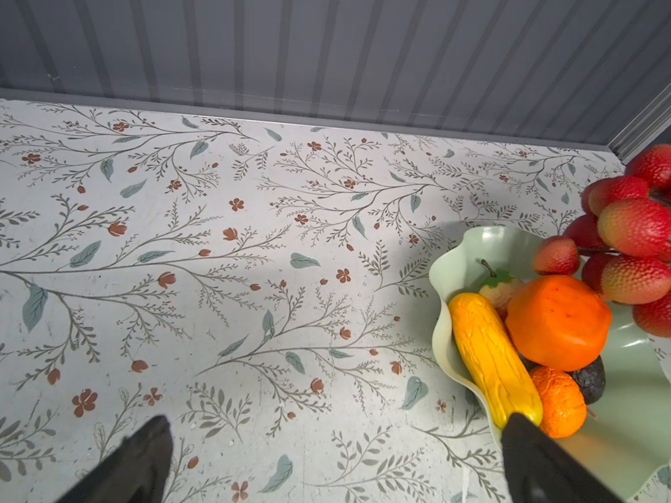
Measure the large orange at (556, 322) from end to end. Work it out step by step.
Actual size ≈ 7.1 cm
Opposite edges: (544, 364), (571, 277)
Size in the image = sqrt((571 - 544)^2 + (364 - 277)^2) = 91 px
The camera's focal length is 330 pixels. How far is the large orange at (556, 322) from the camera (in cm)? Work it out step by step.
Distance = focal length * actual size / size in the image = 330 * 7.1 / 91 = 25.7 cm
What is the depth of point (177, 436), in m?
0.247
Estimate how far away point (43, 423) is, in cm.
23.4
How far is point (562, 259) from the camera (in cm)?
28.2
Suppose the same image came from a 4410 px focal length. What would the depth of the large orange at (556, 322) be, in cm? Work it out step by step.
Distance = focal length * actual size / size in the image = 4410 * 7.1 / 91 = 344.1 cm
